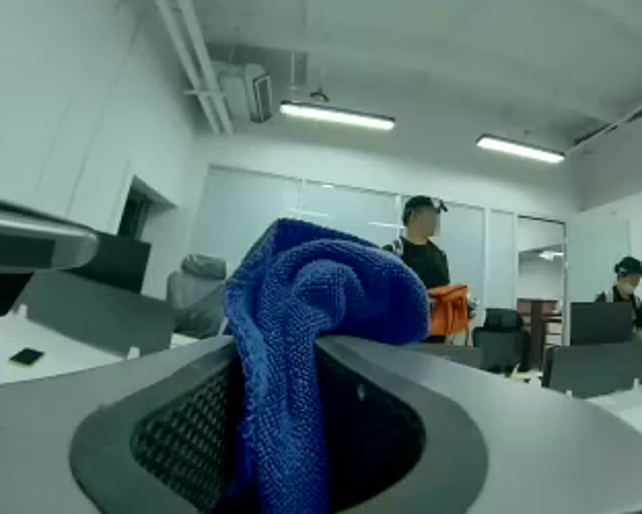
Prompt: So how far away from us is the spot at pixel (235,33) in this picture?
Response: 239.5 cm.

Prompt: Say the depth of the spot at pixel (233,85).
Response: 269.0 cm.

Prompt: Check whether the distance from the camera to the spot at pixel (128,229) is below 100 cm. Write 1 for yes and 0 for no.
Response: 0

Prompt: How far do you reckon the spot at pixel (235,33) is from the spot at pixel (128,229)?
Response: 226.4 cm.

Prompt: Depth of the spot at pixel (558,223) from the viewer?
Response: 361.7 cm.

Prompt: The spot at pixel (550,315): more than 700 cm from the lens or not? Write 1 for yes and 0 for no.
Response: 0

